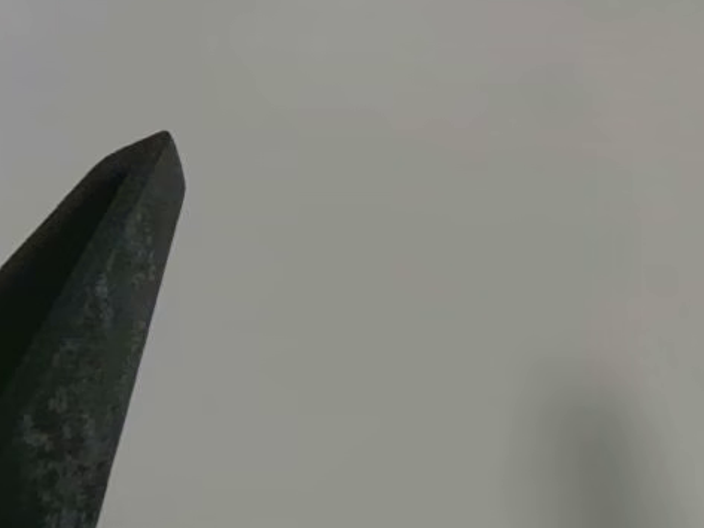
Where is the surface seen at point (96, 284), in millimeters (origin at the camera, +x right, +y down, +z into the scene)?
(-24, 2, 98)

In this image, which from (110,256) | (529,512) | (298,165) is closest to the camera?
(110,256)

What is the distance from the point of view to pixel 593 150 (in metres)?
0.24

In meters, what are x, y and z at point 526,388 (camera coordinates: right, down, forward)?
(0.036, 0.026, 0.197)

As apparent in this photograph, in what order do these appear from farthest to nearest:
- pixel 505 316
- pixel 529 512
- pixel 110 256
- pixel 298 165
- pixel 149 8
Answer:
pixel 149 8
pixel 298 165
pixel 505 316
pixel 529 512
pixel 110 256

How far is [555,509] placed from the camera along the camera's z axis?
0.18 metres

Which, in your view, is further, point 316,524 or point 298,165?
point 298,165

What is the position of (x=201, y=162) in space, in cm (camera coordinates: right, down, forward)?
(-3.8, -2.7, 25.7)

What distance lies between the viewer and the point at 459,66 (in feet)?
0.88

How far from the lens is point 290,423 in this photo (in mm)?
201

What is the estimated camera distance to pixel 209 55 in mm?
287

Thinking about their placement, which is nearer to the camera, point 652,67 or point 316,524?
point 316,524

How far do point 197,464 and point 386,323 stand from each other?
0.05 metres

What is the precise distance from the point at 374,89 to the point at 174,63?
0.06m

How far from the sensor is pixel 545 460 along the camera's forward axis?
7.33 inches

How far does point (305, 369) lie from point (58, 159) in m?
0.10

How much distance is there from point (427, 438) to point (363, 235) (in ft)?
0.19

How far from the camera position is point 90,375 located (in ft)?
0.32

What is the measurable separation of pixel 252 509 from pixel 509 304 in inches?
2.72

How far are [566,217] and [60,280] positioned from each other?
15.2cm

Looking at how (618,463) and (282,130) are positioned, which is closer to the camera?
(618,463)

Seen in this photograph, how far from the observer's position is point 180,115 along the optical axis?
271 millimetres

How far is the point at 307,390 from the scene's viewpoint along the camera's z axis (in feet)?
0.68
